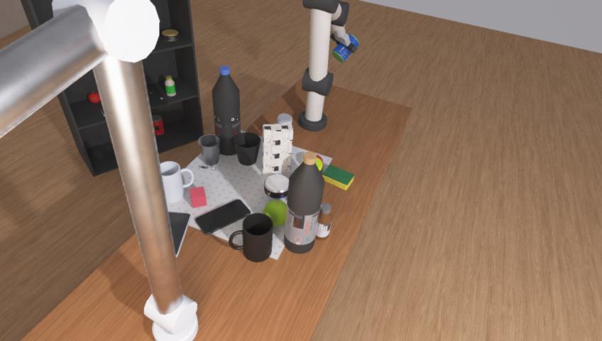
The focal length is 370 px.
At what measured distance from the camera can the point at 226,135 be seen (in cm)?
125.0

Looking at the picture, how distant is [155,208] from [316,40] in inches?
34.03

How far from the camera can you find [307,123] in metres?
1.454

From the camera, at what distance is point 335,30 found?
58.60 inches

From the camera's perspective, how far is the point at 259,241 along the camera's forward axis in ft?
3.029

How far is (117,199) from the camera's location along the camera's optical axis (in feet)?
6.328

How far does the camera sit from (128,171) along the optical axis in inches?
19.84

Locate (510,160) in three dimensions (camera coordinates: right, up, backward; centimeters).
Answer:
(142.4, 7.0, -250.8)

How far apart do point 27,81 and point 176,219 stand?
777 millimetres

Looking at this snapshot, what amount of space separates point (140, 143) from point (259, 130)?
3.198 ft

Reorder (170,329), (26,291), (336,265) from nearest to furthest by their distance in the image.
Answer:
(170,329), (336,265), (26,291)

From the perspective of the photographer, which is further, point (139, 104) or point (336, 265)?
point (336, 265)

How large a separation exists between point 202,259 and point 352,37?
1.158m

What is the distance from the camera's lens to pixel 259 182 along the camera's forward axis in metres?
1.215

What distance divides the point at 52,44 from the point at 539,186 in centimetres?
263.7

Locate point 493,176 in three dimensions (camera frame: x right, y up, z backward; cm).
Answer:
(123.3, -3.9, -235.5)

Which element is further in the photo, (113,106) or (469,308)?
(469,308)

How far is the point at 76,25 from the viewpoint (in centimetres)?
35.6

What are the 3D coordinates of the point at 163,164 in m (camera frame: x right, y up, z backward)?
(-0.407, 0.018, -1.090)

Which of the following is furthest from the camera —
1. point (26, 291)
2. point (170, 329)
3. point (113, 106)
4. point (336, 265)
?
point (26, 291)

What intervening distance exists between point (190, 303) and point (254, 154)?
1.953ft

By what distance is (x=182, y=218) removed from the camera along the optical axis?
1.062 meters
